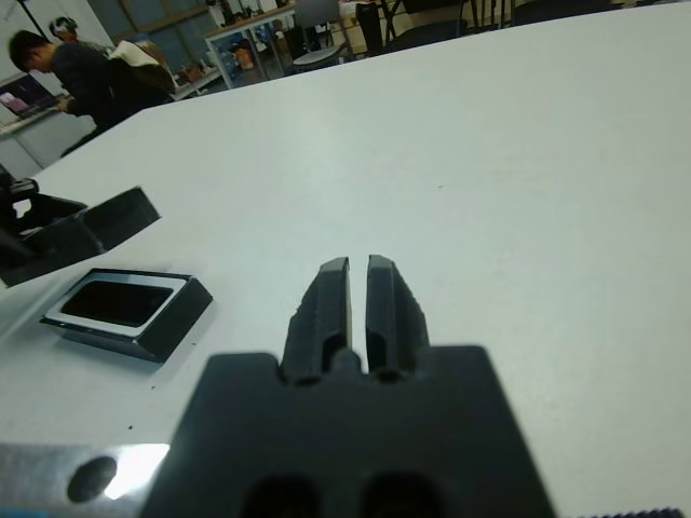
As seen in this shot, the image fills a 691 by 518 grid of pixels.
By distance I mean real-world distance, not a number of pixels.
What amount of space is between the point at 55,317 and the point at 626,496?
30.0cm

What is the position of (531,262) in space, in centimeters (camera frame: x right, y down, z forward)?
(9.1, -0.7, 16.7)

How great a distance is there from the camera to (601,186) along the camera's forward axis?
0.638ft

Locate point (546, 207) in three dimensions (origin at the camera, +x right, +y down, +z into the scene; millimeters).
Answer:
(115, -42, 193)

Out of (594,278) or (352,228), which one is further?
(352,228)

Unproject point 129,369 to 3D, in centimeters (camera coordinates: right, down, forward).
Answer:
(-13.1, 5.4, 18.4)

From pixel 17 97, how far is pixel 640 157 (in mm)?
3687

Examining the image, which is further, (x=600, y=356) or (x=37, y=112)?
(x=37, y=112)

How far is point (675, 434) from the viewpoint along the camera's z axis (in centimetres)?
10.3

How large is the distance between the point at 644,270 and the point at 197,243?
29.4cm

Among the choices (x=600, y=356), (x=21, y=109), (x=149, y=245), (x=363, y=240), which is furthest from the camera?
(x=21, y=109)

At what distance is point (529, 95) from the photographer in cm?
30.7

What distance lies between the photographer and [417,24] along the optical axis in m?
2.392

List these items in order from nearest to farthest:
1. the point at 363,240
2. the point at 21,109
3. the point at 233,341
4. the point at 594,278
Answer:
1. the point at 594,278
2. the point at 233,341
3. the point at 363,240
4. the point at 21,109

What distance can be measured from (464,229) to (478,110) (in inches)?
7.15

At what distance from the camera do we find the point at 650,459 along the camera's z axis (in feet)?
0.330

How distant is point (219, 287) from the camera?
0.218m

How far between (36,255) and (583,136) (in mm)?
390

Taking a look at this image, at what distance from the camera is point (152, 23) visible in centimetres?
358.9

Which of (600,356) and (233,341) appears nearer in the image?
(600,356)

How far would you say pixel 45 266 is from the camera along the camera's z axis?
0.209 meters

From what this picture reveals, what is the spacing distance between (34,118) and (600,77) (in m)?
3.617

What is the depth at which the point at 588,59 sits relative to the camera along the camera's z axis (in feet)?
1.088
